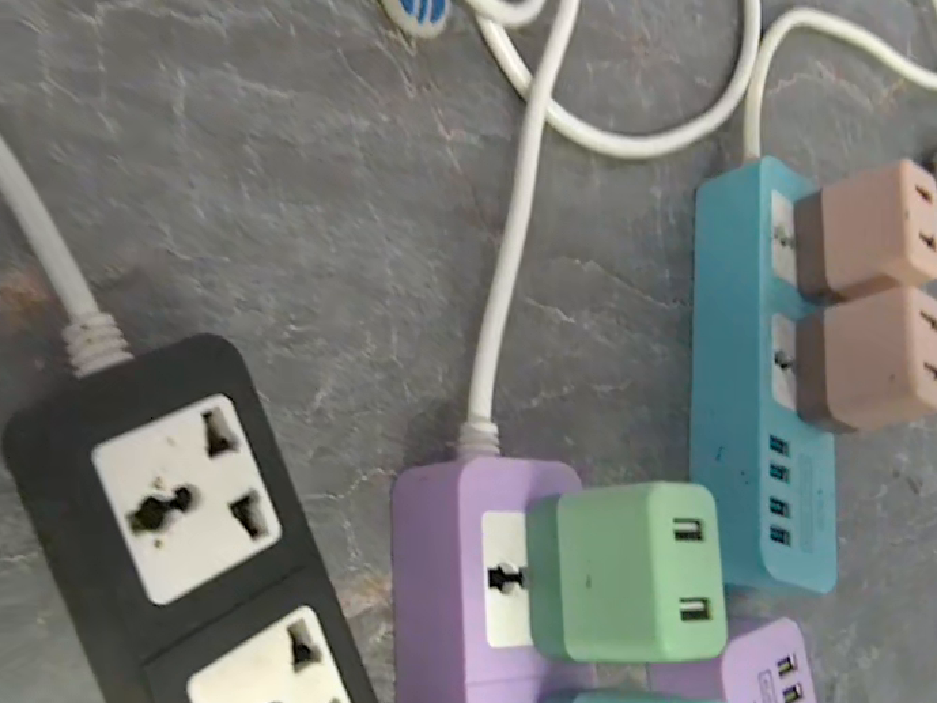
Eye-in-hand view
If some code reports x(the green cube plug) > x(the black plastic power strip) for this photo, which way across the image, right or left, does its x-axis run?
Answer: right
To shift the view from the black plastic power strip toward the green cube plug, should the camera pan right or left?
Answer: right
